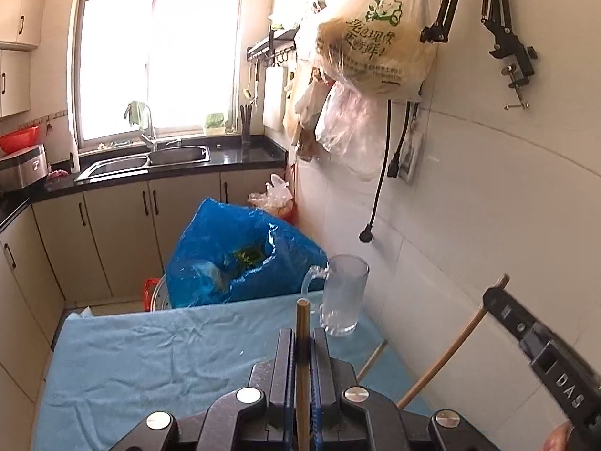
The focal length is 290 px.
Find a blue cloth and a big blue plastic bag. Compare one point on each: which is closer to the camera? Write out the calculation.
Blue cloth: at (120, 369), depth ≈ 44.9 cm
Big blue plastic bag: at (234, 253), depth ≈ 90.4 cm
Compare the depths: 44.9 < 90.4
Closer: blue cloth
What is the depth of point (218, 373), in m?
0.483
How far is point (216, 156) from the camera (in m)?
1.479
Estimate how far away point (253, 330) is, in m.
0.583
